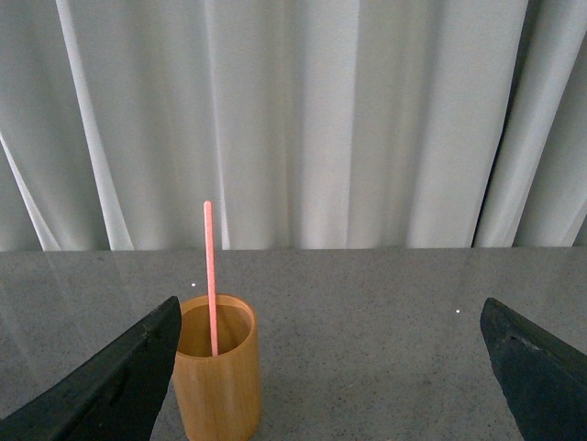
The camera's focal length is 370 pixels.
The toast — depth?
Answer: I can't spot any toast.
